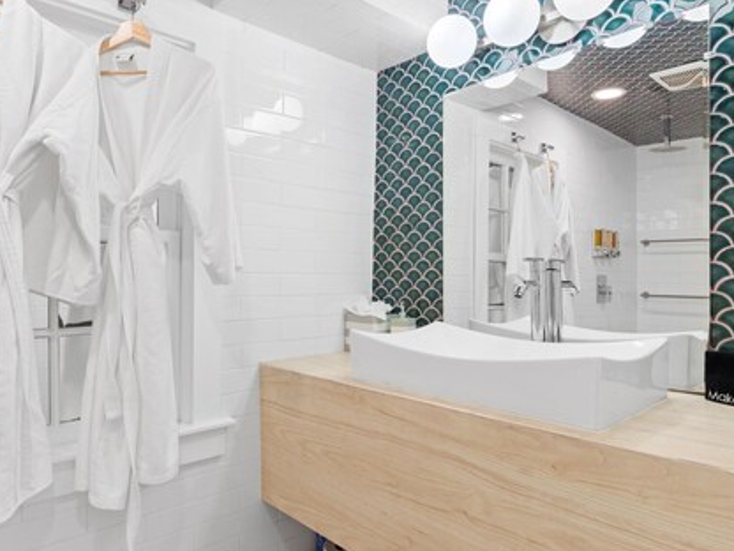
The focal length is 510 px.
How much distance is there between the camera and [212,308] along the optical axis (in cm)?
179

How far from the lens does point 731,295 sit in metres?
1.41

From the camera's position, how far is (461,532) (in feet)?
4.13

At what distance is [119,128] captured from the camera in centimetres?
149

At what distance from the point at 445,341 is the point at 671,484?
85 centimetres

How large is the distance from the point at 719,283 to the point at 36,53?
6.25 ft

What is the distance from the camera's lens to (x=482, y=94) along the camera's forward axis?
6.30ft

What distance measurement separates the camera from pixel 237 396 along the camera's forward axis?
1.87 m

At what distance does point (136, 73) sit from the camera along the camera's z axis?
1488 millimetres

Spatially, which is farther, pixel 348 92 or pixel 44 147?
pixel 348 92

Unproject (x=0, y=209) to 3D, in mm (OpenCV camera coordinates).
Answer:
(-901, -163, 1196)

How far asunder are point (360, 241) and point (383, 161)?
0.37 m

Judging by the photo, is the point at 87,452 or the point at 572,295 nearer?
the point at 87,452

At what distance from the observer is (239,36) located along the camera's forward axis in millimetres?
1877

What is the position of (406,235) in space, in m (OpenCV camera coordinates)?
(0.16, -0.17, 2.22)

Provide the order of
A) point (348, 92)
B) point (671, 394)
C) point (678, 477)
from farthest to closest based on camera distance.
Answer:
point (348, 92) > point (671, 394) > point (678, 477)

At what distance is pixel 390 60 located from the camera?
222 cm

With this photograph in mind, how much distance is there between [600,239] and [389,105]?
43.9 inches

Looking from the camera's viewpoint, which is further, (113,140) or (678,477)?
(113,140)

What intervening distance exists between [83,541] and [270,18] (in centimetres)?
187

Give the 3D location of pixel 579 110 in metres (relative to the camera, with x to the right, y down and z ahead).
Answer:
(0.66, -0.52, 1.68)

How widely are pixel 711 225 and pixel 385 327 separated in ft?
3.68

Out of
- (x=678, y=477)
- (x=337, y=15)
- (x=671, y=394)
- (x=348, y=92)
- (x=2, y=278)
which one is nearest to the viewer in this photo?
(x=678, y=477)
